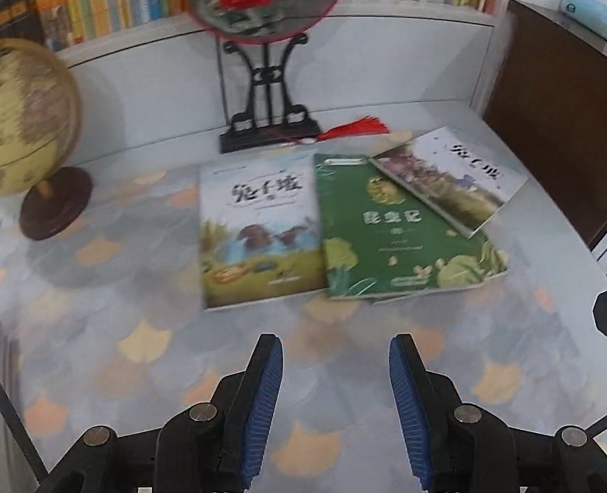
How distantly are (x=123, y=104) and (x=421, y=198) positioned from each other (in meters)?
0.447

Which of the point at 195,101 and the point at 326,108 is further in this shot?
the point at 326,108

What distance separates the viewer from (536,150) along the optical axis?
1.786ft

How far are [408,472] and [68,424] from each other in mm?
314

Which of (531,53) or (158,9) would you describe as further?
(531,53)

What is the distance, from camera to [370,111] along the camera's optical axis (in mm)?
580

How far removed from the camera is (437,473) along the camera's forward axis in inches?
2.41

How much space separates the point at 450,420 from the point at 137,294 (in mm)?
351

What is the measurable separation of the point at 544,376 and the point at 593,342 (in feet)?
0.318

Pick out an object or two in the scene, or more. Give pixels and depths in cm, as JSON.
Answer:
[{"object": "picture book", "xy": [259, 229], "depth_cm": 40.7}, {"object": "patterned worktop", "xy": [147, 388], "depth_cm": 29.5}, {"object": "green book", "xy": [395, 229], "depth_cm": 39.8}, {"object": "white book", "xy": [454, 178], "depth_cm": 45.3}]

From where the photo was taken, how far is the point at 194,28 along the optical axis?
0.418 m

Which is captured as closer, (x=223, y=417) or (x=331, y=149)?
(x=223, y=417)

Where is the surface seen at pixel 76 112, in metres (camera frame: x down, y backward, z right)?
(-0.165, -0.364, -0.284)

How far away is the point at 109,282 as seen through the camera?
0.362 meters

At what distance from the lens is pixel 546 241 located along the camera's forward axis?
407 millimetres

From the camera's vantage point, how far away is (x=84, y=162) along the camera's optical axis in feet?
1.689

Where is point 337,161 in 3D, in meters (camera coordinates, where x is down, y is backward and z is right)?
(-0.113, -0.473, 0.044)

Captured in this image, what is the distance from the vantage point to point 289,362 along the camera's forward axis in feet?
1.034
